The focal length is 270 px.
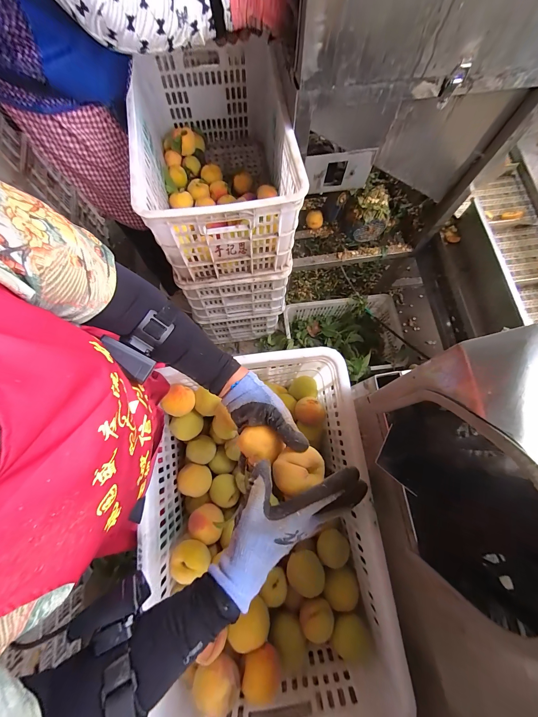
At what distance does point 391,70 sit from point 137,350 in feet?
2.231

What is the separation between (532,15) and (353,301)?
0.899m

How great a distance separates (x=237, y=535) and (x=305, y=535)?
81 millimetres

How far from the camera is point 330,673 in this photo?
1.422ft

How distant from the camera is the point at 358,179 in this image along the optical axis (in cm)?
78.7

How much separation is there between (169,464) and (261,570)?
290mm

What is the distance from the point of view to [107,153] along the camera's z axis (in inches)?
26.57

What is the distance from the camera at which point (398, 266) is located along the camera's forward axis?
161.6 centimetres

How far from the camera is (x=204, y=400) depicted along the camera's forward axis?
0.538 meters

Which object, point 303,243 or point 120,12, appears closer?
point 120,12

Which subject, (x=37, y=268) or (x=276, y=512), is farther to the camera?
(x=276, y=512)

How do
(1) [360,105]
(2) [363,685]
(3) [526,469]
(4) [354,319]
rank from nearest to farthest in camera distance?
(3) [526,469], (2) [363,685], (1) [360,105], (4) [354,319]

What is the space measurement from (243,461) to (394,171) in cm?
90.4

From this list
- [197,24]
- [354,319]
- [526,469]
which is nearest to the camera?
[526,469]

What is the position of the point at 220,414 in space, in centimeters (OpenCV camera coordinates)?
(-9.5, 11.0, 53.2)

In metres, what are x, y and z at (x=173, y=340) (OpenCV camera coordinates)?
(-0.127, -0.024, 0.360)

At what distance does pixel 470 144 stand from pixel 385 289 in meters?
0.886

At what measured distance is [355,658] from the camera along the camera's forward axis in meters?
0.439

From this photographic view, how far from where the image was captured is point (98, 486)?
233mm

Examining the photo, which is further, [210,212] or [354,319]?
[354,319]

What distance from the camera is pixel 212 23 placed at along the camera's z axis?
1.559ft

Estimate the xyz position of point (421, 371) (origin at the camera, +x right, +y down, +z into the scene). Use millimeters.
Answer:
(133, 11, 238)

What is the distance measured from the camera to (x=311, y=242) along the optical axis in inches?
66.11
